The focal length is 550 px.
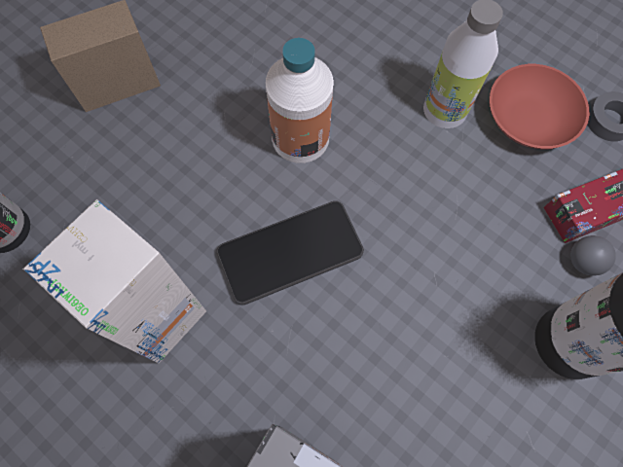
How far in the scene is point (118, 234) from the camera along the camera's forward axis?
0.395m

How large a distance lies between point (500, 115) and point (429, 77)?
0.099m

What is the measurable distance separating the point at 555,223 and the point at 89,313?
1.607ft

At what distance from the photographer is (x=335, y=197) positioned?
24.55 inches

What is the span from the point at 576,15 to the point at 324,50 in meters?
0.337

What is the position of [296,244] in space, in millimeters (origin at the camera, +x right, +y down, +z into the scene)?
(-16, 12, 595)

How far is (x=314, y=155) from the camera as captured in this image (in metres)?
0.630

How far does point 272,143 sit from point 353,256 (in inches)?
6.72

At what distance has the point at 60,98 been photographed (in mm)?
667

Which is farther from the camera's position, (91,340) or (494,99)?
(494,99)

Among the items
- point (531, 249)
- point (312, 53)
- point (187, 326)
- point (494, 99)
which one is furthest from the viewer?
point (494, 99)

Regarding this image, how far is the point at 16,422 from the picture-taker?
53.7 cm

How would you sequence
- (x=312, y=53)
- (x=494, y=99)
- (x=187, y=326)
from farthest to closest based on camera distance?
(x=494, y=99) > (x=187, y=326) > (x=312, y=53)

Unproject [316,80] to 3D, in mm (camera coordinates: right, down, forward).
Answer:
(5, -148, 526)

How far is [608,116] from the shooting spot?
664 mm

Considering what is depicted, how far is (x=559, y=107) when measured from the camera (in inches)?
25.94

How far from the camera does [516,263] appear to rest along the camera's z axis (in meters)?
0.598

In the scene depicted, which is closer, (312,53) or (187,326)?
(312,53)

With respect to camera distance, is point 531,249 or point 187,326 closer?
point 187,326

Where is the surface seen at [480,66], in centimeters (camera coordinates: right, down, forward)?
(17.0, -16.8, 54.9)

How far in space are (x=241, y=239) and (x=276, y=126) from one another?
128 mm

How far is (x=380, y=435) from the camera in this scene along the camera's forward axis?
53.5 cm

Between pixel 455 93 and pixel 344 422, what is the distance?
0.365 meters
